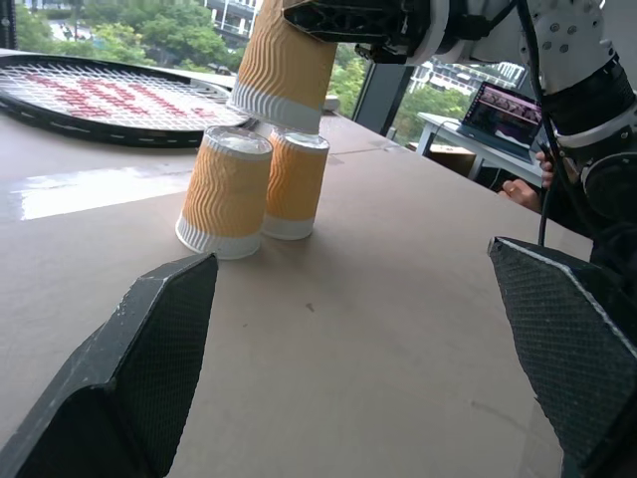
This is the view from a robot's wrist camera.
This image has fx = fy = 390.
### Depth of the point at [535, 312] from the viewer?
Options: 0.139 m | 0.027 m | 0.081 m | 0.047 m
0.081 m

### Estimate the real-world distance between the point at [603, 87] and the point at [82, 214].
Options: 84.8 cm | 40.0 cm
40.0 cm

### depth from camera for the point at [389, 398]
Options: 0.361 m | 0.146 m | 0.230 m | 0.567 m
0.230 m

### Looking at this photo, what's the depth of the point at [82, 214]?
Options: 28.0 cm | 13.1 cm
28.0 cm

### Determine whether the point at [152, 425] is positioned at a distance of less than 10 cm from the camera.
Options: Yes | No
Yes

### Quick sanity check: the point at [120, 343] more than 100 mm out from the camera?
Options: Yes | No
No

